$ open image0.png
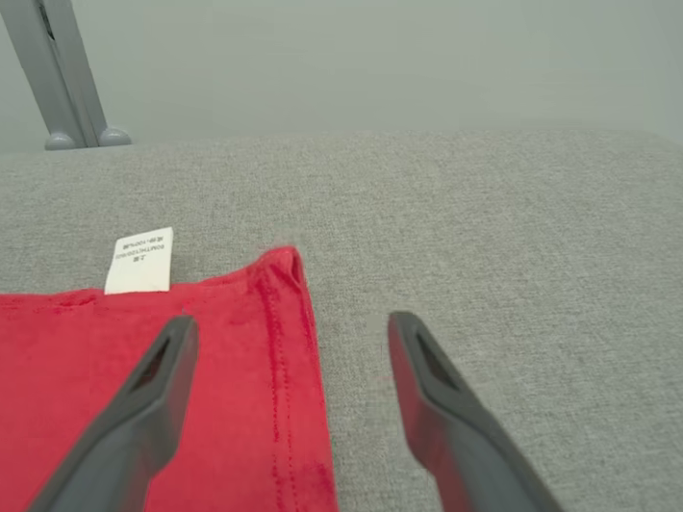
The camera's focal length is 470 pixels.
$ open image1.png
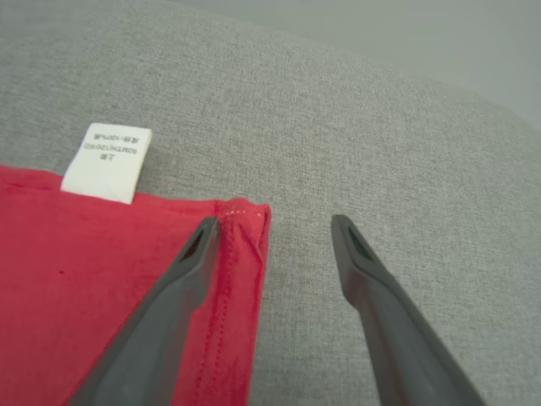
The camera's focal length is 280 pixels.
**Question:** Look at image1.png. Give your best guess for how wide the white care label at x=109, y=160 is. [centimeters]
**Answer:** 2.6 centimetres

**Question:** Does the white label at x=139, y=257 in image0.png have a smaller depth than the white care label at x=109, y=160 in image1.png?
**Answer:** No

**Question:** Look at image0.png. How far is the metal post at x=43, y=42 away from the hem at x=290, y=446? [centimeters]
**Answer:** 55.0 centimetres

